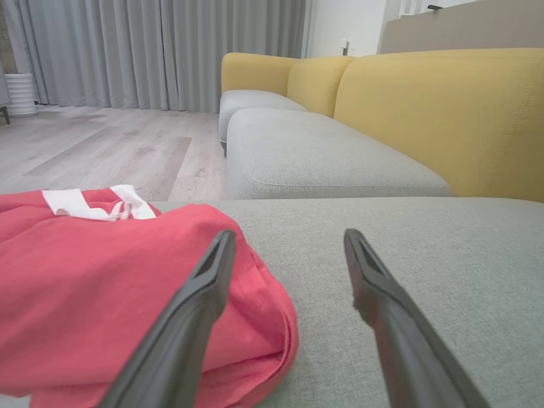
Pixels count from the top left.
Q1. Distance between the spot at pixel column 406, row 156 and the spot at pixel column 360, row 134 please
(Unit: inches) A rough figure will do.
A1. 10 in

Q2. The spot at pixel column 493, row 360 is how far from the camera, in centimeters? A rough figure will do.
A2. 18 cm

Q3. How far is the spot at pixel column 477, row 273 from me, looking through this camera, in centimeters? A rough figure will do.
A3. 26 cm

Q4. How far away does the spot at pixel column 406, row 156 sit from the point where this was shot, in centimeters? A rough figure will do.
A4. 86 cm

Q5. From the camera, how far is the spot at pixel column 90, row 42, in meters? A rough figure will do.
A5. 2.97 m

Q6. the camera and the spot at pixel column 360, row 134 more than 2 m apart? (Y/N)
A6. N

